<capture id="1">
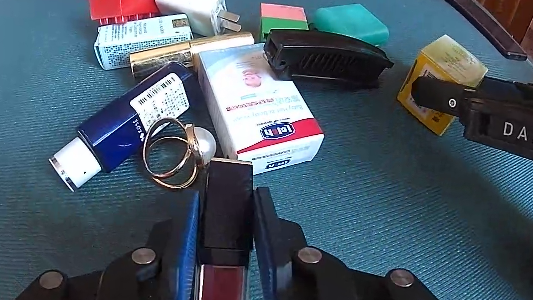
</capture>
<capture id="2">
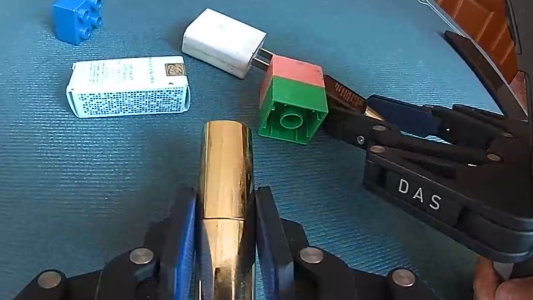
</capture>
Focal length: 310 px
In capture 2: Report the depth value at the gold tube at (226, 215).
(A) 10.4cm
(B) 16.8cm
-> (A)
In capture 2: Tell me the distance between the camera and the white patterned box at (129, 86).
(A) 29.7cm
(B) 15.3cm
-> (B)
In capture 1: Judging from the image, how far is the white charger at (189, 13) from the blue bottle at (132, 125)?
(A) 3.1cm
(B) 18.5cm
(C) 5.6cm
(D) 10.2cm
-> (D)
